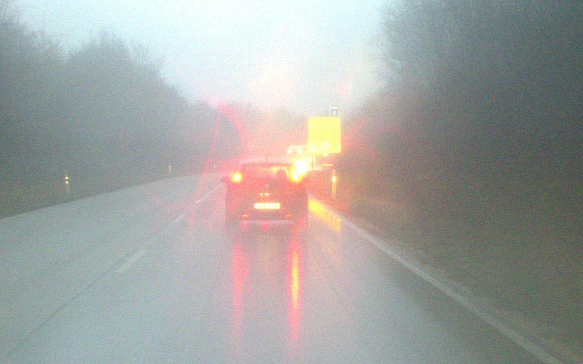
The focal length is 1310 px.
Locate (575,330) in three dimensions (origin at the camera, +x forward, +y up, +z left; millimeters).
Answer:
(11611, -1296, -2496)

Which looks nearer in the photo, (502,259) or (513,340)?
(513,340)

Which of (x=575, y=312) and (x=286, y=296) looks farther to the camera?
(x=286, y=296)

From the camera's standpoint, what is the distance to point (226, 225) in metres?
25.1

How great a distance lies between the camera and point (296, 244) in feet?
83.2

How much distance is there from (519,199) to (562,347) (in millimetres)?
24143

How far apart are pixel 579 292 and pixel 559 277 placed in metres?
0.54

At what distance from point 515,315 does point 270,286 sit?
12830 millimetres

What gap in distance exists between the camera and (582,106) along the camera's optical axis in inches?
1678

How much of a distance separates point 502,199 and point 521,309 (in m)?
25.4

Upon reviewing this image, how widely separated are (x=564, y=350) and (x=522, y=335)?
874 mm

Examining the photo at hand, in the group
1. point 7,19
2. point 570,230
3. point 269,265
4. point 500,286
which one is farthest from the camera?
point 7,19

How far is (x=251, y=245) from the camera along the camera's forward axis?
82.7ft

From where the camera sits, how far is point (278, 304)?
25138 millimetres

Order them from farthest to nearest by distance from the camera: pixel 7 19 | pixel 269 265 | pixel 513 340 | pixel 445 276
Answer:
pixel 7 19 > pixel 269 265 > pixel 445 276 > pixel 513 340

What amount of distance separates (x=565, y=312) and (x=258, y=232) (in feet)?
41.6

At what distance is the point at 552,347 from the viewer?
10.7 metres

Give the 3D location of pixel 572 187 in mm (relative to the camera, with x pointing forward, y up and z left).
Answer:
(32142, -127, -6851)

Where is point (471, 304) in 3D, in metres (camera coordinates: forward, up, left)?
(13.78, -1.27, -1.88)

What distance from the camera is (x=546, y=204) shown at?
105ft

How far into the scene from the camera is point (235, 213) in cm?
2522

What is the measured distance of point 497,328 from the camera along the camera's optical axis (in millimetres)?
11919

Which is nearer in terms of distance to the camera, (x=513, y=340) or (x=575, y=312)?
(x=513, y=340)
